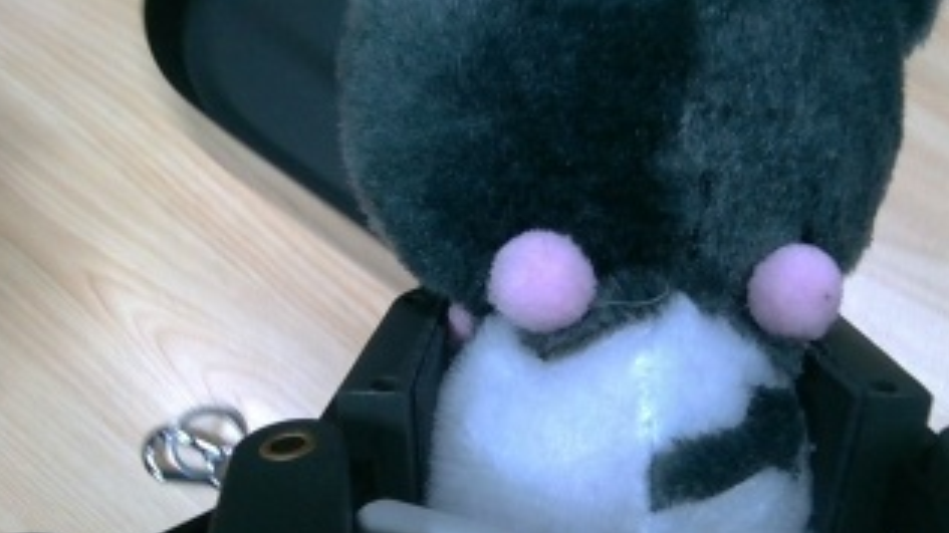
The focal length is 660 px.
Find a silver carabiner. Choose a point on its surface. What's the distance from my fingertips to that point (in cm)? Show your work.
Where the fingertips would meet: at (602, 348), depth ≈ 11.2 cm
Silver carabiner: at (191, 447), depth ≈ 28.6 cm
Forward = object depth - fingertip depth = 28.6 - 11.2 = 17.4 cm
Right of the fingertips ≈ -16.6 cm
Down from the fingertips ≈ 5.4 cm
Total distance = √(forward² + right² + down²) = √(17.4² + (-16.6)² + 5.4²) = 24.6 cm
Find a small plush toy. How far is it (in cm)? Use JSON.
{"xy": [619, 106], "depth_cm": 7.1}
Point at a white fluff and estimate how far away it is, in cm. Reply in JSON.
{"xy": [552, 426], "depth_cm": 7.6}
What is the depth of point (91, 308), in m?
0.30
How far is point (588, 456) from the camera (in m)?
0.07
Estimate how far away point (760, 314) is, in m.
0.08
